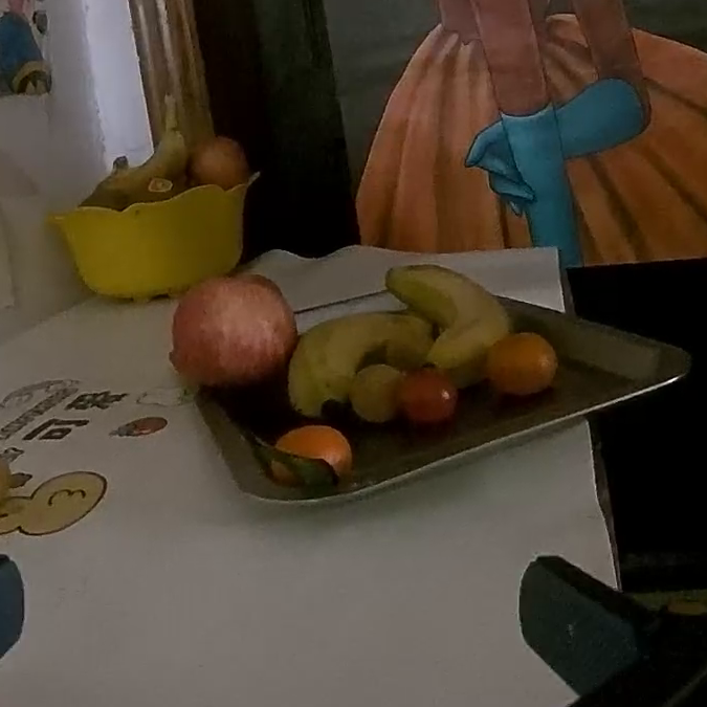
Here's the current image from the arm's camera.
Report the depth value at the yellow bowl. It's about 71.5 cm away.
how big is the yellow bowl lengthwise Around 16.6 cm long.
